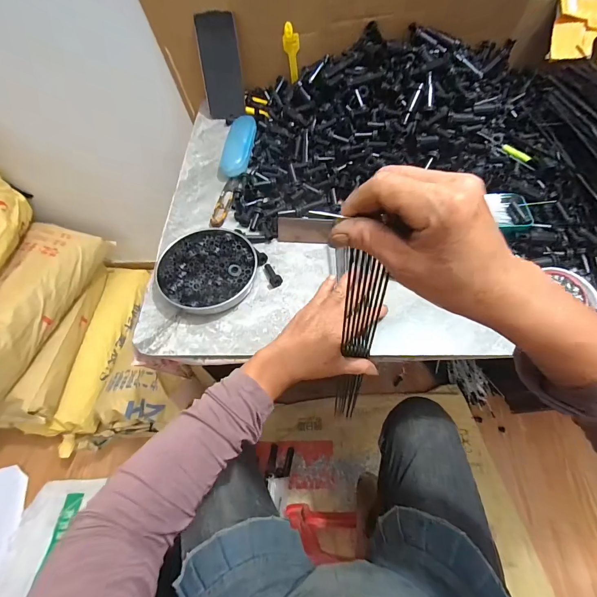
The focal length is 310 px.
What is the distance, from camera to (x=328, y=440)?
1.068 meters

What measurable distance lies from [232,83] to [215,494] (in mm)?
745

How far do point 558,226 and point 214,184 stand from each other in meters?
0.570

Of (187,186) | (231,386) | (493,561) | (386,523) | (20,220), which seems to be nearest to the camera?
(231,386)

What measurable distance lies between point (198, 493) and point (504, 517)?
1134mm

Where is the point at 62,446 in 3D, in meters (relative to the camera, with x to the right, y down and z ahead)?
(-0.761, 0.478, 0.997)

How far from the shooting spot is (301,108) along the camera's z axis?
0.605m

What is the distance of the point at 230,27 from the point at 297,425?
1088 millimetres

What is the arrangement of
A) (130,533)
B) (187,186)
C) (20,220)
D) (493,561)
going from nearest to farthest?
(130,533), (493,561), (187,186), (20,220)

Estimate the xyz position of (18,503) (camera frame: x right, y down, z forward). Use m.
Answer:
(-0.976, 0.714, 1.077)

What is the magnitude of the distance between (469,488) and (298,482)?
670 millimetres

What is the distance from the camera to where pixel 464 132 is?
1.656 feet

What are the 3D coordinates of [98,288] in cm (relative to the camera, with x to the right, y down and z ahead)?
(-74.6, -3.6, 115.2)

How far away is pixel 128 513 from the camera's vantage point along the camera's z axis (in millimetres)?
246

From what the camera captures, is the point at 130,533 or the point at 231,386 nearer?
the point at 130,533

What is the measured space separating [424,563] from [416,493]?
3.32 inches

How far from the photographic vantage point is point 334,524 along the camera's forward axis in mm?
920

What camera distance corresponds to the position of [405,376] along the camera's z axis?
1.164 metres

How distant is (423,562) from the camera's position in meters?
0.429

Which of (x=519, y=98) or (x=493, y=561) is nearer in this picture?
(x=493, y=561)

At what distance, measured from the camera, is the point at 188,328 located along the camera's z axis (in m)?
0.422

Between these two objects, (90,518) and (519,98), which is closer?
(90,518)

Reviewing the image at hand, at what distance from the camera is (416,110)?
1.704 feet
